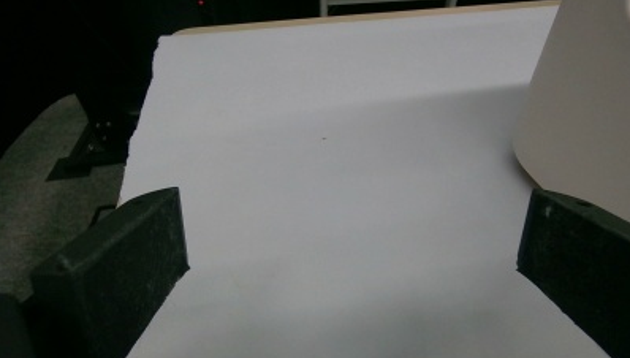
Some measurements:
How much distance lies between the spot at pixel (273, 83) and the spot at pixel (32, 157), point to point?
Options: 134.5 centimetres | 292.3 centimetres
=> 134.5 centimetres
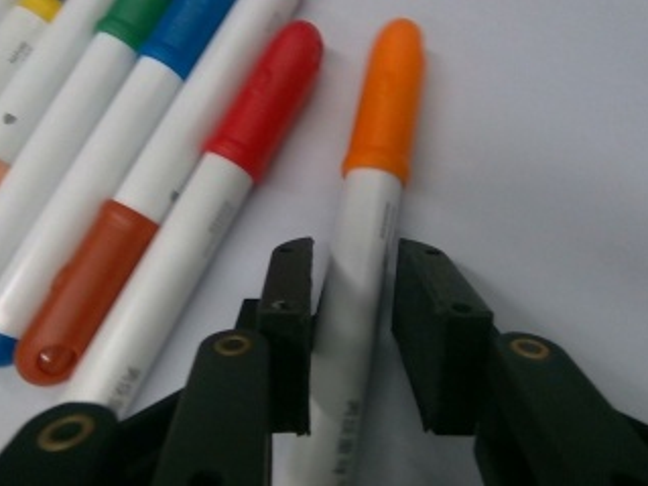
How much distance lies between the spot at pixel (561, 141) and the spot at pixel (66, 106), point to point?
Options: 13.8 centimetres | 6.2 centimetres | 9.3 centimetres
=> 13.8 centimetres
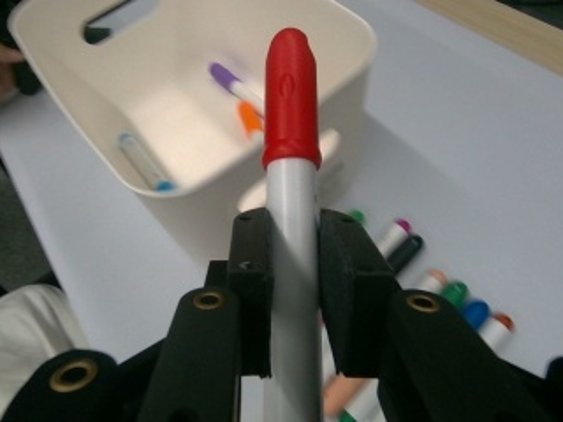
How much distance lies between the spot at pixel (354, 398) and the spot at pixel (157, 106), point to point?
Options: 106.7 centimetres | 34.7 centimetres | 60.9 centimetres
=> 34.7 centimetres
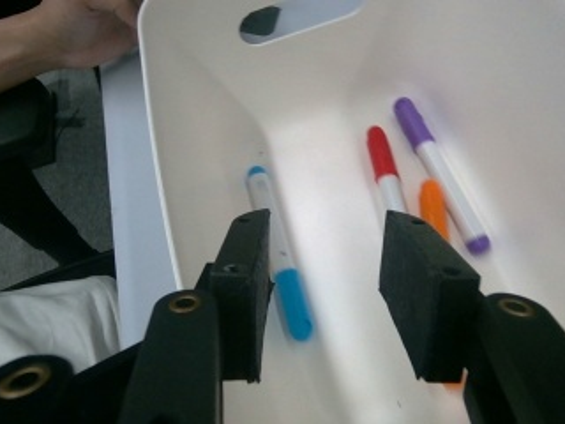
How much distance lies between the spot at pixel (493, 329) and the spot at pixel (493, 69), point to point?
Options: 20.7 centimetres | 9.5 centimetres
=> 20.7 centimetres
